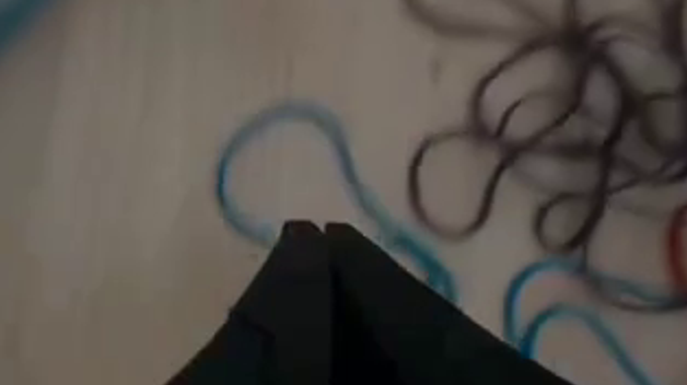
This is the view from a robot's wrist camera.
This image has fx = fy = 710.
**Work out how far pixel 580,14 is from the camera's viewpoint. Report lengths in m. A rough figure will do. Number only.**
0.24

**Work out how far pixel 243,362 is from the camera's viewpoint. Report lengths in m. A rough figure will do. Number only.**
0.06

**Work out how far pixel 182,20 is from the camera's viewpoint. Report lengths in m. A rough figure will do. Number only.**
0.21

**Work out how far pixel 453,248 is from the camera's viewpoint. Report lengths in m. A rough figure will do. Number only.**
0.22

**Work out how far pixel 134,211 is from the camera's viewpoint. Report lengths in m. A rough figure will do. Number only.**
0.20

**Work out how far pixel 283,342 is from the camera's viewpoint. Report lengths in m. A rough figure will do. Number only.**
0.07

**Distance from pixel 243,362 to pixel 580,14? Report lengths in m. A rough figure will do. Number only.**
0.21

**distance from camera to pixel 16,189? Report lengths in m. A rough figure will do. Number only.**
0.19

